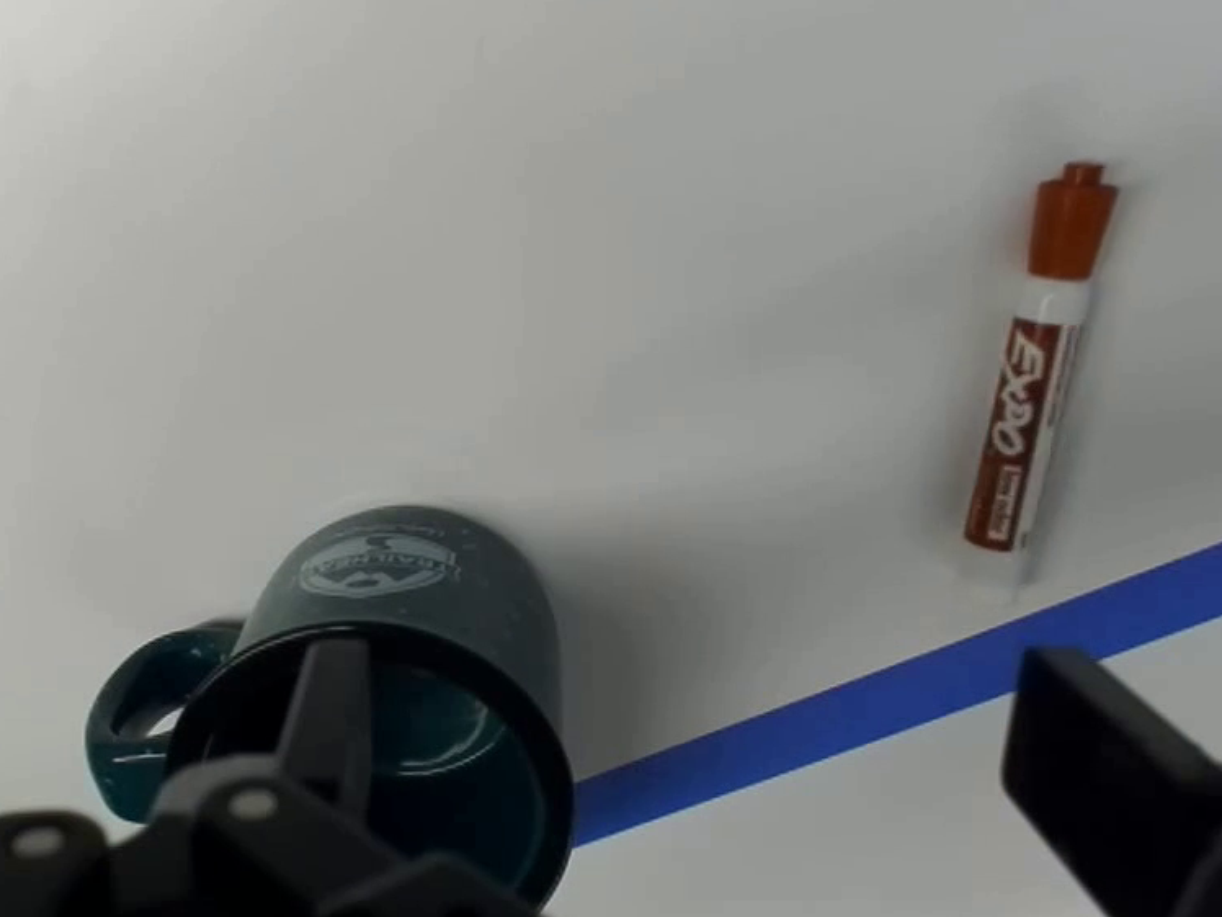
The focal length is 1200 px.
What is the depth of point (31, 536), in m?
0.38
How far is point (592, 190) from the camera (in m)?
0.33
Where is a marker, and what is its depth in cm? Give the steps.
Pixel: (1041, 348)
Opposite edges: (984, 577), (1084, 162)
Apparent size = √((1084 − 984)² + (577 − 162)²) = 427 px
True size ≈ 12.0 cm
Distance from the camera = focal length × true size ÷ apparent size = 1200 × 12.0 ÷ 427 = 33.7 cm
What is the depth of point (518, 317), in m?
0.34
